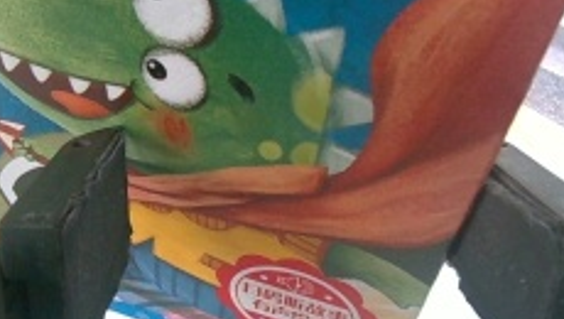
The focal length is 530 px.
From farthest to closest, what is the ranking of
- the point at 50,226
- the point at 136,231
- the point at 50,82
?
1. the point at 136,231
2. the point at 50,82
3. the point at 50,226

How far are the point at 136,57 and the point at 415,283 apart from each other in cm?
6.1

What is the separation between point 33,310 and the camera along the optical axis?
0.223 feet

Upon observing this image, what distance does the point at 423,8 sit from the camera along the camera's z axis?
0.221 ft

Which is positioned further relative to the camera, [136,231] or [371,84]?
[136,231]

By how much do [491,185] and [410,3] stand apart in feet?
0.106

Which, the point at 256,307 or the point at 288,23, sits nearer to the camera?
the point at 288,23

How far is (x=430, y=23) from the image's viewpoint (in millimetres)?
68

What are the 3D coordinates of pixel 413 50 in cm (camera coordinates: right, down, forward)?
(1.7, -1.4, 7.1)

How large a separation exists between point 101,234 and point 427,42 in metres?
0.055

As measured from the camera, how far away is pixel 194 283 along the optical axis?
12.0 centimetres

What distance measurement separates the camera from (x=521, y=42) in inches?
2.71

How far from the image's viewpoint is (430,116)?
0.076m

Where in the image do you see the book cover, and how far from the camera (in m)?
[268,23], 0.073 m

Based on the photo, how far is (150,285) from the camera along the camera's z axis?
12.9 cm

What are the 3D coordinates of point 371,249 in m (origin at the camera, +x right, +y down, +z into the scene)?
(0.015, 0.015, 0.093)

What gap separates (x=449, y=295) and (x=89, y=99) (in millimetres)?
226

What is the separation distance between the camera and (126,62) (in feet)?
0.270
